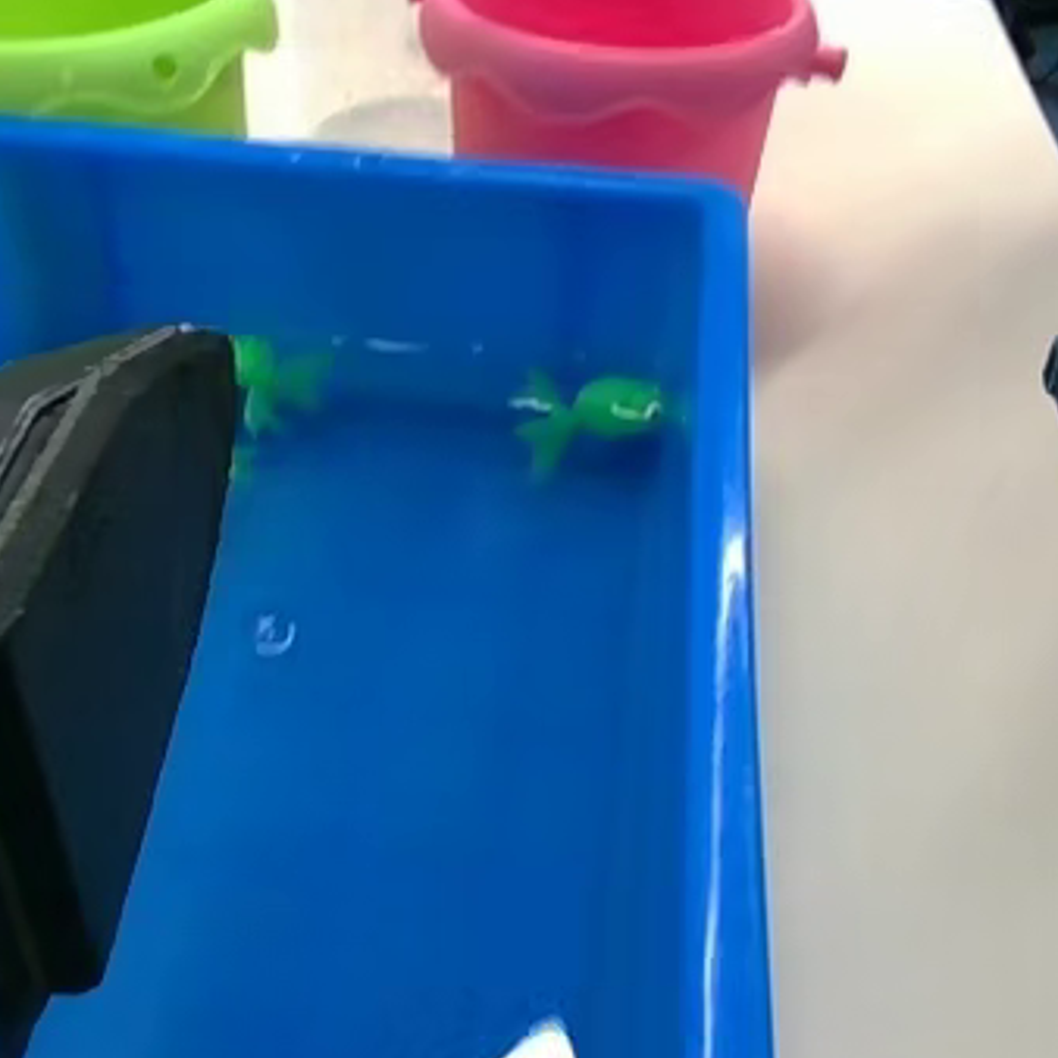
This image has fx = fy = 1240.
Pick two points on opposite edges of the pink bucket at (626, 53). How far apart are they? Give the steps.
Real size ≈ 10.9 cm
Endpoints: (421, 22), (805, 81)
Size in the image = √((805 - 421)² + (81 - 22)²) = 389 px
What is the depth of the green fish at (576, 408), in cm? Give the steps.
Real size ≈ 3.4 cm
Endpoints: (518, 433), (639, 382)
Size in the image = √((639 - 518)² + (433 - 382)²) = 131 px
Depth = focal length · real size / size in the image = 1240 · 3.4 / 131 = 32.2 cm
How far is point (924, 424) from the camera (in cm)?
35.3
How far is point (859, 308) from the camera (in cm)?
40.3
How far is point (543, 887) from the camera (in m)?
0.221
